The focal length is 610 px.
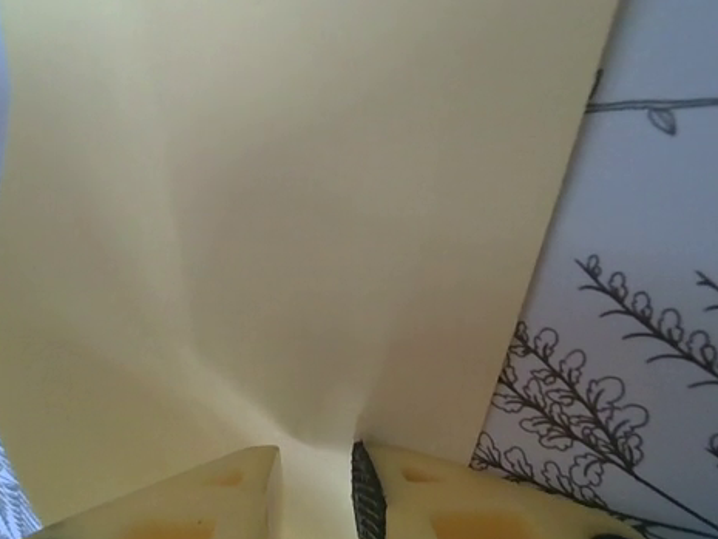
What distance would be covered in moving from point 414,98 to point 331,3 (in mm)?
14

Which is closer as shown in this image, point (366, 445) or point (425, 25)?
point (425, 25)

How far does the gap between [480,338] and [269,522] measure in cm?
3.3

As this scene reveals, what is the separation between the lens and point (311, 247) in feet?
0.267

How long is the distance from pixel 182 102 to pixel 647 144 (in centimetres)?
5.9

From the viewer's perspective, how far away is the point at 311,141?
0.074 m

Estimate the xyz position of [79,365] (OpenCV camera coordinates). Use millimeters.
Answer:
(-63, 22, 133)

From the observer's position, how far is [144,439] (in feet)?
0.427

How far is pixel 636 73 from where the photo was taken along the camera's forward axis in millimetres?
53

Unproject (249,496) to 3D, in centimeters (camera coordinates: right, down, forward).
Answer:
(-1.3, 2.7, 7.3)

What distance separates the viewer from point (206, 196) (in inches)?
3.47

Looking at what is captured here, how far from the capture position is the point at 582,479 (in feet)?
0.245

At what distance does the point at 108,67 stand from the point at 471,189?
0.193ft

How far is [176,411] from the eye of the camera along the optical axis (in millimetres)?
118

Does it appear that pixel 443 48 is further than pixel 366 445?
No

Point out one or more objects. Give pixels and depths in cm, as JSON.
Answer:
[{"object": "sheet", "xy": [284, 149], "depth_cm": 7.7}]

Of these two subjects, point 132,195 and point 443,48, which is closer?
point 443,48

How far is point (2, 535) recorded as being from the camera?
0.775 ft
